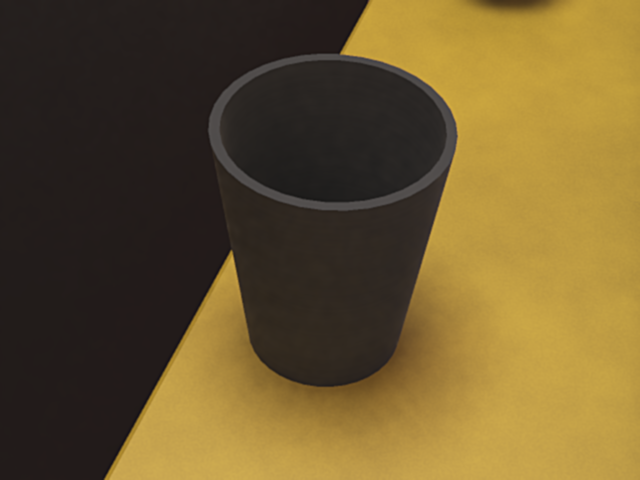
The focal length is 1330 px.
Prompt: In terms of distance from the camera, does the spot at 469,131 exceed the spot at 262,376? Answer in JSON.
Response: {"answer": true}

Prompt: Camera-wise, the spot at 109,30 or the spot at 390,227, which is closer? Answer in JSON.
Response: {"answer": "spot at 390,227"}

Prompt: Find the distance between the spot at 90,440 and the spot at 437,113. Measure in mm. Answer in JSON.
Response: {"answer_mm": 982}

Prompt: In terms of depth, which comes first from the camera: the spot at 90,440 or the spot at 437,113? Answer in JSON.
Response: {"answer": "spot at 437,113"}

